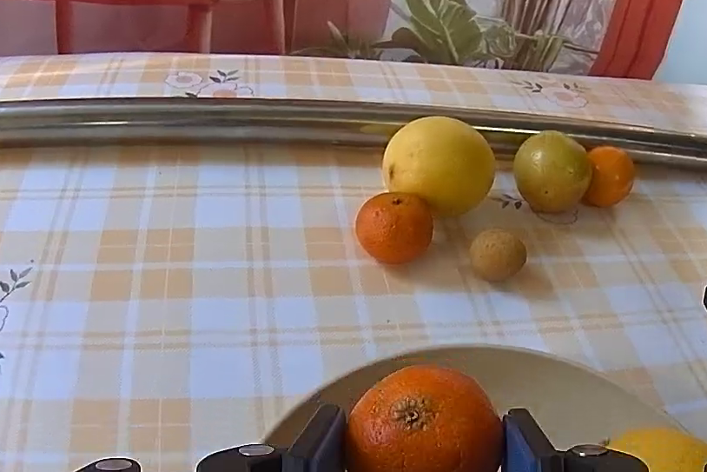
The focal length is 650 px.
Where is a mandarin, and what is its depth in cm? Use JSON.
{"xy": [395, 228], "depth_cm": 30.9}
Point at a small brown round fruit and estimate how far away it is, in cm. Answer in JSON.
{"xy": [498, 255], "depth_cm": 31.8}
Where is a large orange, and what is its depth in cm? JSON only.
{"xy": [424, 441], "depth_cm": 12.3}
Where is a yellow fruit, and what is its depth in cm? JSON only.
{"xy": [663, 454], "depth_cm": 20.4}
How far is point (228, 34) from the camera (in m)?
0.76
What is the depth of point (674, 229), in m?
0.40
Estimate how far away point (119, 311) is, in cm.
26.9
